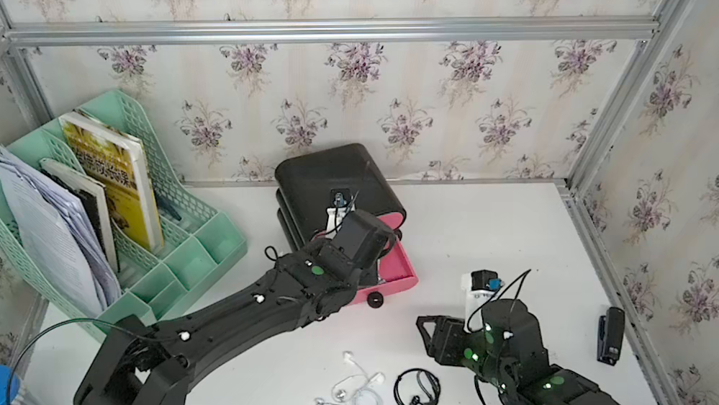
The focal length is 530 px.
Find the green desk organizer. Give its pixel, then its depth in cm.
(84, 199), 92.9 cm
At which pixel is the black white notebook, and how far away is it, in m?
(96, 195), 0.924 m
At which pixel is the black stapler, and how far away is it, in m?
(610, 326), 0.956 m
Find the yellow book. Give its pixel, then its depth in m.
(118, 160), 0.928 m
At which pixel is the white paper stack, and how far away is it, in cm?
(55, 223), 77.6 cm
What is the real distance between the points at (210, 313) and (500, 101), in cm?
85.5
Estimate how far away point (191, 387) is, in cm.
51.8
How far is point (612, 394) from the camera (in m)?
0.929
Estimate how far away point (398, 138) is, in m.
1.190
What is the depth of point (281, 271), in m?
0.616
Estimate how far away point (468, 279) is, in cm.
78.4
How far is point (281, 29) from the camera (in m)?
0.981
